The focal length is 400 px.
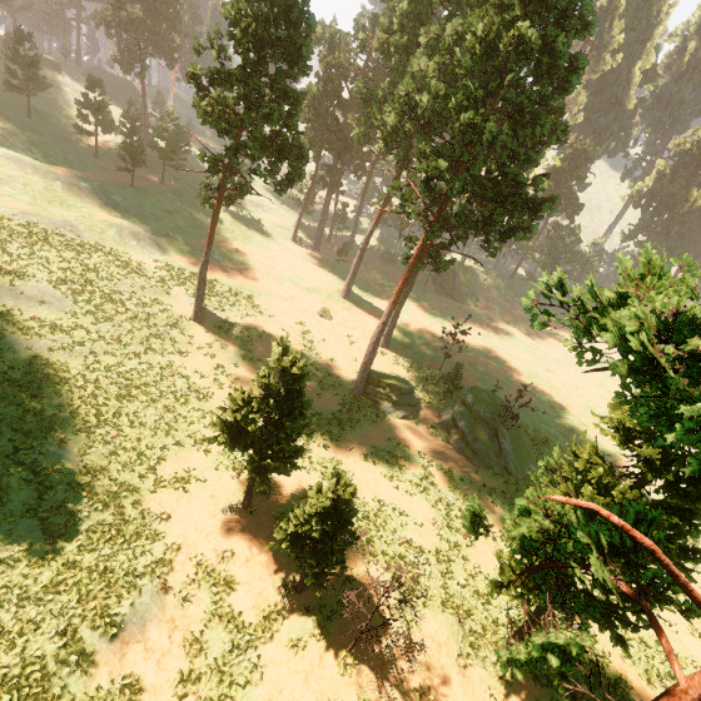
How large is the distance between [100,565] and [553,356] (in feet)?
180

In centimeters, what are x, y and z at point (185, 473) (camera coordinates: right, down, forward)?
(-832, 618, 2026)

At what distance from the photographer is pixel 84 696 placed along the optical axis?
38.0ft

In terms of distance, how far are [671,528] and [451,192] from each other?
58.6 feet

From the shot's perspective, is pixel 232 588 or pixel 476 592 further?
pixel 476 592

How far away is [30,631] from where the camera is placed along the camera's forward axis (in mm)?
12325

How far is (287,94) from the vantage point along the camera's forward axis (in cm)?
2263

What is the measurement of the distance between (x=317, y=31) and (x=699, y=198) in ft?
201

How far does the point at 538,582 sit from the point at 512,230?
20822mm

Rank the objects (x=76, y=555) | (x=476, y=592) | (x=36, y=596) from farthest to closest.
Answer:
(x=476, y=592), (x=76, y=555), (x=36, y=596)

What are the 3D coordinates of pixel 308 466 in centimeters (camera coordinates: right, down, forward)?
(-243, 660, 2317)

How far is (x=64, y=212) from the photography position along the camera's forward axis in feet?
108

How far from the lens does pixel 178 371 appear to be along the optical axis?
2597 cm

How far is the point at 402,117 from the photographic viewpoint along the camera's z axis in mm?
27646

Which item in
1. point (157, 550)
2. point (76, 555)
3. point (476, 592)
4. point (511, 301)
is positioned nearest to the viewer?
point (76, 555)

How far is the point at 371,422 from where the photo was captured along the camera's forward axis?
96.4ft

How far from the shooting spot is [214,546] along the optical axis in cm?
1709

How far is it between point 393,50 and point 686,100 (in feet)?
251

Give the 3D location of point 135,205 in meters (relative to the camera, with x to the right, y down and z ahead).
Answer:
(-22.54, -15.21, 41.09)

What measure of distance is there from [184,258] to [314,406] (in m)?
21.9

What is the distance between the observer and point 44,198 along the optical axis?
32965 mm

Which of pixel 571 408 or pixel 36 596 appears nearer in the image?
pixel 36 596

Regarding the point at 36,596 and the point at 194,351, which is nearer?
the point at 36,596
